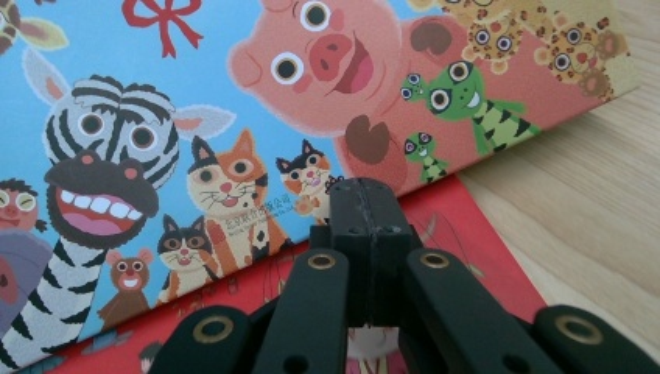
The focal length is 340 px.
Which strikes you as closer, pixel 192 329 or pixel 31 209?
pixel 192 329

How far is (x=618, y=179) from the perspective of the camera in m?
0.115

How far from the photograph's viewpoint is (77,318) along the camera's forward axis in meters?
0.103

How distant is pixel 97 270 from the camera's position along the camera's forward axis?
0.336 ft

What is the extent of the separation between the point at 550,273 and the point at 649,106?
8.1 cm

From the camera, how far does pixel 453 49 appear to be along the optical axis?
110 mm

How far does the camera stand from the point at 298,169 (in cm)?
10.8

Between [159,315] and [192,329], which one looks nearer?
[192,329]

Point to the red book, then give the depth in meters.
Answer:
[469,234], 0.106 meters

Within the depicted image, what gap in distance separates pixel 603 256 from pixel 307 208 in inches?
3.65

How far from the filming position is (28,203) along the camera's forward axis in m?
0.098

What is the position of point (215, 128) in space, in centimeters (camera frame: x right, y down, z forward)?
(-3.5, -1.8, 10.3)

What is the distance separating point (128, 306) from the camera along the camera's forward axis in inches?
4.10

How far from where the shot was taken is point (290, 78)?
105 mm

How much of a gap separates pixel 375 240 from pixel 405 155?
0.049 meters

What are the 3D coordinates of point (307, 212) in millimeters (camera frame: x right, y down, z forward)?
(-7, 8, 108)

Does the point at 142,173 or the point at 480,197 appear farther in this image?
the point at 480,197

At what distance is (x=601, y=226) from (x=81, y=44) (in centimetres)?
16.7
